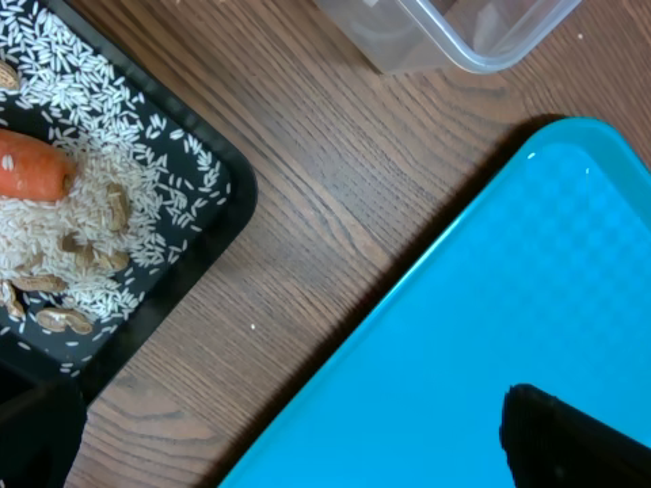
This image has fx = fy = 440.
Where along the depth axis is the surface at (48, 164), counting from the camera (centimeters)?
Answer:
19.4 centimeters
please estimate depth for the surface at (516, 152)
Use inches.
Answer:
10.7 inches
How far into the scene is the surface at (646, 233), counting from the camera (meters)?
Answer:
0.323 meters
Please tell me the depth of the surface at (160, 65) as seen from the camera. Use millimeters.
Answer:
224 millimeters
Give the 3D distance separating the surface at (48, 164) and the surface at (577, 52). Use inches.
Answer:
12.1 inches
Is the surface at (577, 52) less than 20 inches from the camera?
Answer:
yes
